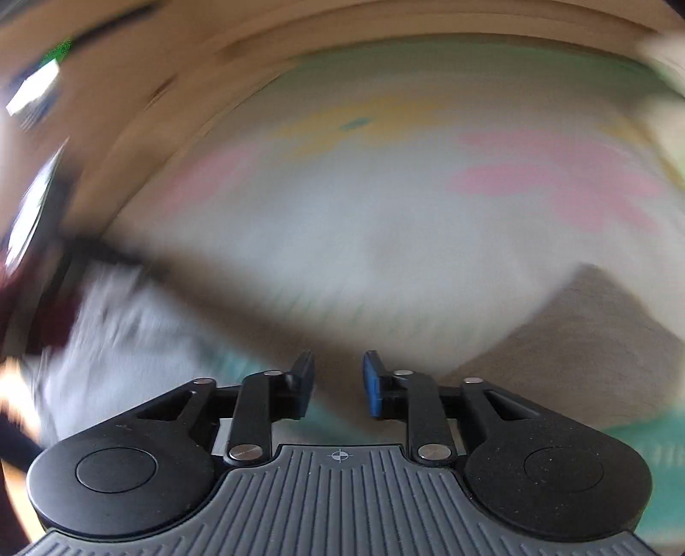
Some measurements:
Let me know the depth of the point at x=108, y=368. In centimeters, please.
29.0 centimeters.
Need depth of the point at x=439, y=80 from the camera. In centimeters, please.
38.9 centimeters.
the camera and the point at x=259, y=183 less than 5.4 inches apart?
no
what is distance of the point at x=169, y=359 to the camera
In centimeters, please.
Around 26.2 centimeters.
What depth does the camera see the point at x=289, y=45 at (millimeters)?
The point at x=289, y=45 sits about 884 millimeters away.
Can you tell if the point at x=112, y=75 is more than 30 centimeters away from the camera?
yes
